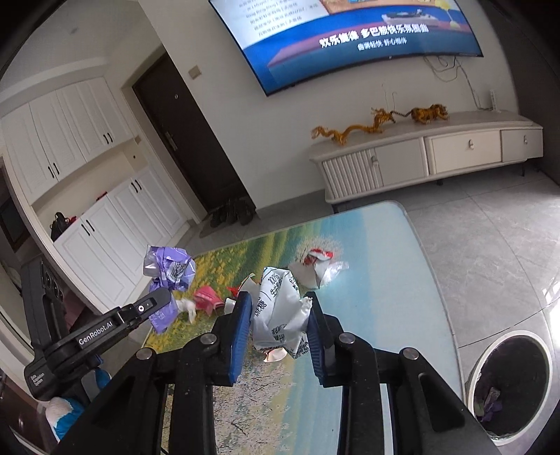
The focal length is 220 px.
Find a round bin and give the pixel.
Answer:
(511, 385)

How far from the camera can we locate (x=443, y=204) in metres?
0.902

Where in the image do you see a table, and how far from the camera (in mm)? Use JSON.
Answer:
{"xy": [403, 266], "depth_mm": 275}

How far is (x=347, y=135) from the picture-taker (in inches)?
41.46

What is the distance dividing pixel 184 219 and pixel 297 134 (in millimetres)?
1755

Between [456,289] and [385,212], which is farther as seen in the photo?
[456,289]

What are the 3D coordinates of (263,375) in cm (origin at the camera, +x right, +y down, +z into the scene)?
(-1.8, 17.3, 24.6)

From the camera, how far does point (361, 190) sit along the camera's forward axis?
109.4cm

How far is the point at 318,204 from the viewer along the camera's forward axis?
1481 mm

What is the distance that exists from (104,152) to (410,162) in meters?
2.509

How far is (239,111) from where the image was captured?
119.5 cm

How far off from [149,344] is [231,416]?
0.972 feet

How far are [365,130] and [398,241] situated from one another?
3.300 ft

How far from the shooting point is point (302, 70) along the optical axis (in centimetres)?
89.9

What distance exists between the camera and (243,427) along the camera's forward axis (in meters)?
0.190

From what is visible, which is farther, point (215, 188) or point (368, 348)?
point (215, 188)

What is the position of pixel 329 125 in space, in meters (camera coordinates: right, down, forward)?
(0.318, -0.713, 1.132)

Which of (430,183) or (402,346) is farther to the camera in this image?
(430,183)

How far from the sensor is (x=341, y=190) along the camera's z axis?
1120mm
